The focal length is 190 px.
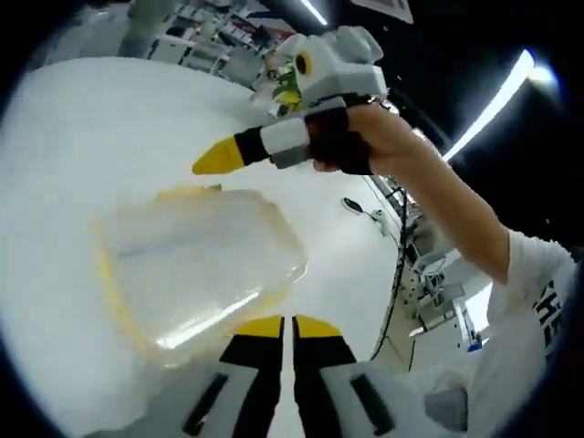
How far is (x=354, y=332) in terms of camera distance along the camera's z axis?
277 millimetres

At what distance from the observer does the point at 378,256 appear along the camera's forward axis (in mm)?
549

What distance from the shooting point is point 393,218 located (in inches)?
46.90

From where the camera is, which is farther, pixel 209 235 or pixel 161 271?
pixel 209 235

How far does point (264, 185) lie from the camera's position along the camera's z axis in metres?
0.376

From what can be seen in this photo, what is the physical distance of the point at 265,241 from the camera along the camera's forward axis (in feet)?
0.934

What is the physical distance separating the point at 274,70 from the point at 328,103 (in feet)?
3.993

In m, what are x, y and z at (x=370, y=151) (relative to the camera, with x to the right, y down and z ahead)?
(0.073, -0.067, 0.152)

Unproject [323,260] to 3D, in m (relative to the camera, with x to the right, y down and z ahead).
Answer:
(0.064, 0.063, 0.349)

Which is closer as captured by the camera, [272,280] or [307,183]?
[272,280]

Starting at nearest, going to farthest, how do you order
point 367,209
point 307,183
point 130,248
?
point 130,248, point 307,183, point 367,209

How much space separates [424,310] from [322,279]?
10.623ft

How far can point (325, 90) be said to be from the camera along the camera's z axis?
124 mm

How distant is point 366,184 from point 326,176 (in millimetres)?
666

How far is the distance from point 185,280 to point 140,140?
0.241 metres

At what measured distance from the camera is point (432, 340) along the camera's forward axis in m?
1.654

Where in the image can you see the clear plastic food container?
(196, 265)

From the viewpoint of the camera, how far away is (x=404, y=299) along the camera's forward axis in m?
2.435

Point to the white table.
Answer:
(82,137)
